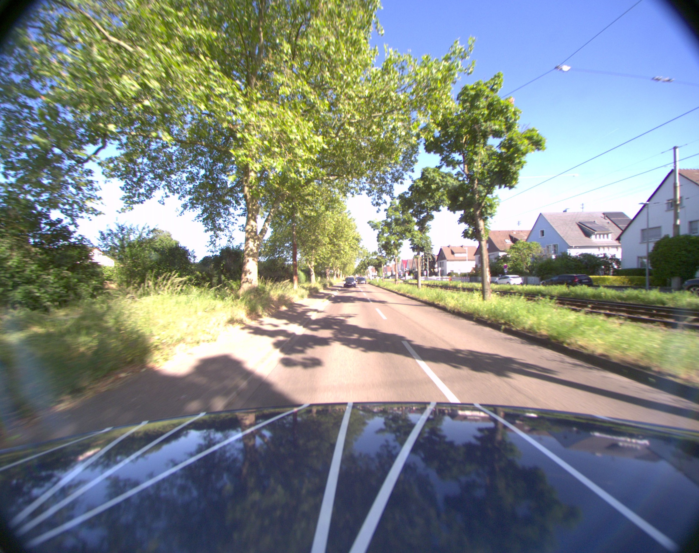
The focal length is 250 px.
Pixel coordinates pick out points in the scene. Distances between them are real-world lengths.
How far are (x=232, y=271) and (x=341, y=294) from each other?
32.4 feet

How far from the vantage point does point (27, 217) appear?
286 inches

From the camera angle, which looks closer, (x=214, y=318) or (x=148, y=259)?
(x=214, y=318)

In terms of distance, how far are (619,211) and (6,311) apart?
62.4m

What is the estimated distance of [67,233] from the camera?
28.4ft

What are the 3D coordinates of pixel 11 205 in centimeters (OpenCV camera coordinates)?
(-993, -215, 718)

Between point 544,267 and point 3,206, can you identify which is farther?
point 544,267

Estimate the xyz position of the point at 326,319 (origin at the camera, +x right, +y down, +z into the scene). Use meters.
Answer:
(-1.01, 1.62, 10.01)

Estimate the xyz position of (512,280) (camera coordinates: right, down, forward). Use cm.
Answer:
(2078, 22, 3155)

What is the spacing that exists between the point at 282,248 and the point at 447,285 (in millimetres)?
22568

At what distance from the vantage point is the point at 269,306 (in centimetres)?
942

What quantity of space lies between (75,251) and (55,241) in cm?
89

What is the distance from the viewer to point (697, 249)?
17.7m

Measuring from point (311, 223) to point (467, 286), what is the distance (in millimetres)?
18968

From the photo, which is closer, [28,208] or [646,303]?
[28,208]

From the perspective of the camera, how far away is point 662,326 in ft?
26.0

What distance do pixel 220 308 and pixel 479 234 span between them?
1020cm

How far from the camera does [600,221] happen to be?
123 feet

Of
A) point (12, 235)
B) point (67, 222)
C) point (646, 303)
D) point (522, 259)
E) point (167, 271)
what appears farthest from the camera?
point (522, 259)

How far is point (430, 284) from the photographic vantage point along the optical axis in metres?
40.8

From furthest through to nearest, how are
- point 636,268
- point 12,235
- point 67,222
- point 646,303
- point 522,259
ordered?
point 522,259
point 636,268
point 646,303
point 67,222
point 12,235

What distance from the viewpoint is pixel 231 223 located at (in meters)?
17.7

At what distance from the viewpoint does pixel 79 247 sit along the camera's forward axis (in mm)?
9501
